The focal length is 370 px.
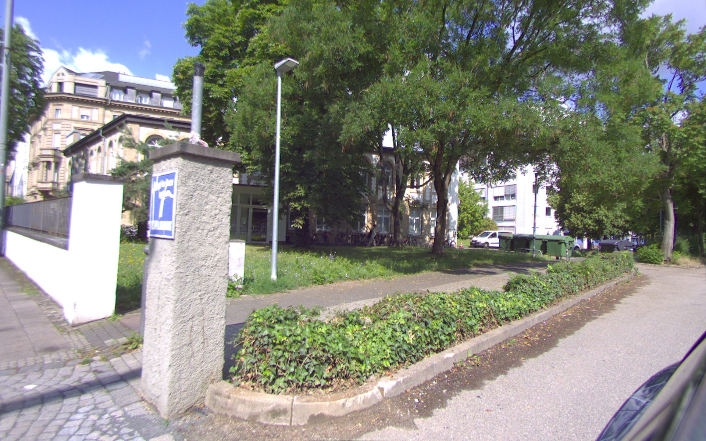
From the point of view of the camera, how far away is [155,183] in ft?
54.9

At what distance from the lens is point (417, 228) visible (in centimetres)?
3119

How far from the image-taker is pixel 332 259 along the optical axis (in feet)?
42.4

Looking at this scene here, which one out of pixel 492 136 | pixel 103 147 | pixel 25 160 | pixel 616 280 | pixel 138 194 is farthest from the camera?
pixel 25 160

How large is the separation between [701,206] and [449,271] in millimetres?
26772

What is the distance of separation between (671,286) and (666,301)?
4067 millimetres

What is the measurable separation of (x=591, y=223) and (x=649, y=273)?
2247 cm

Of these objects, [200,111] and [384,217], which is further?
[384,217]

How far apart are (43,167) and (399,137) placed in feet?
181

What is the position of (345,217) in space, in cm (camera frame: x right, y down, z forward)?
(-13, 4, 1536)

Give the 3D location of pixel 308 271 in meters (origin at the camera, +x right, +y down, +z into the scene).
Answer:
(-0.97, 1.29, 8.87)

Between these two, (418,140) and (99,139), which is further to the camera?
(99,139)

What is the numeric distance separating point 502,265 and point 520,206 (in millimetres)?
44396

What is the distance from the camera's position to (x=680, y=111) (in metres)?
21.5

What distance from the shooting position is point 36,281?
745cm

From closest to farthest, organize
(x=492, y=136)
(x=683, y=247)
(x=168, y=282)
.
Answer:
(x=168, y=282), (x=492, y=136), (x=683, y=247)

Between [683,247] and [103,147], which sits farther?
[103,147]

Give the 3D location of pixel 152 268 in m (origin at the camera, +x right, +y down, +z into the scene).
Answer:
(-4.53, 1.16, 8.46)

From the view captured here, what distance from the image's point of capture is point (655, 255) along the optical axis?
845 inches

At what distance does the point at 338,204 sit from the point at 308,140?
305 centimetres

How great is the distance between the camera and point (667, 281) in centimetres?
1305

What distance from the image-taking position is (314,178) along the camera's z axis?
1367 centimetres

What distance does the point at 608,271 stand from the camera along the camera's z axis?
35.6 feet
